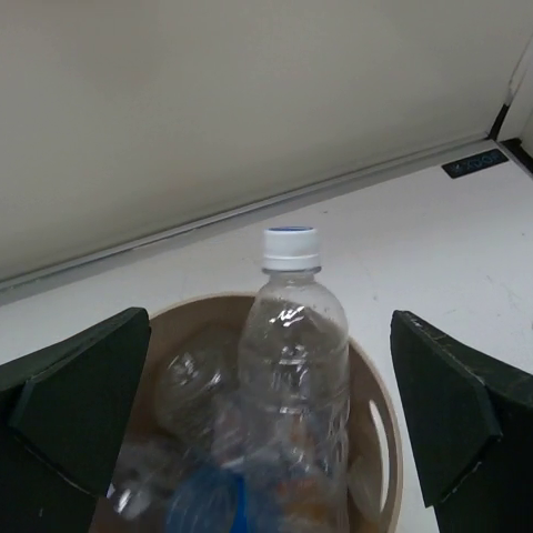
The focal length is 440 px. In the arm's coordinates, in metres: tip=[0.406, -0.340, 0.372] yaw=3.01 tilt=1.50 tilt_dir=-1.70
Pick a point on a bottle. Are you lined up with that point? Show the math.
Bottle: pixel (294, 372)
Spot straight below the gripper: (273, 419)
Offset right in the picture: about 0.011 m
Offset up in the picture: about 0.022 m
Picture right, in the arm's axes = (cos(yaw), sin(yaw)) = (cos(3.01), sin(3.01)) = (-0.991, 0.131)
Picture up, in the arm's axes = (-sin(yaw), cos(yaw)) = (-0.131, -0.991)
Move = offset right * picture right + offset up * picture up = 0.011 * (-0.991, 0.131) + 0.022 * (-0.131, -0.991) = (-0.014, -0.020) m
Target = tip + move = (0.406, -0.340) + (-0.014, -0.020) = (0.392, -0.360) m
Distance to move = sqrt((-0.014)^2 + (-0.020)^2) = 0.024 m
Lined up (within 0.02 m)? 0.024 >= 0.02, so no
